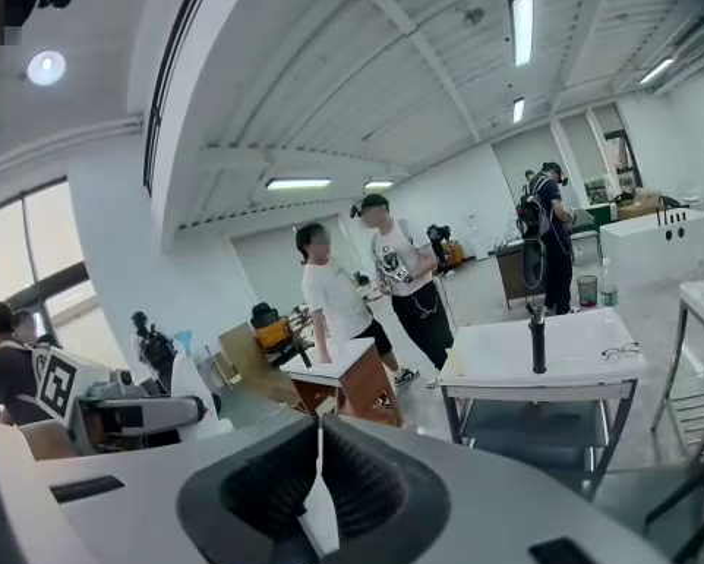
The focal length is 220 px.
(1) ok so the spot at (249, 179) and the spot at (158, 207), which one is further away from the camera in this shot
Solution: The spot at (249, 179)
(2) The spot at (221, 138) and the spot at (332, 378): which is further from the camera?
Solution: The spot at (221, 138)
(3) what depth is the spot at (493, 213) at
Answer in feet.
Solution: ~17.2 ft
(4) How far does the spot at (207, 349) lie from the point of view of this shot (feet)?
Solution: ~9.9 ft
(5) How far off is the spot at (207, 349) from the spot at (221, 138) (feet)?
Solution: ~10.0 ft
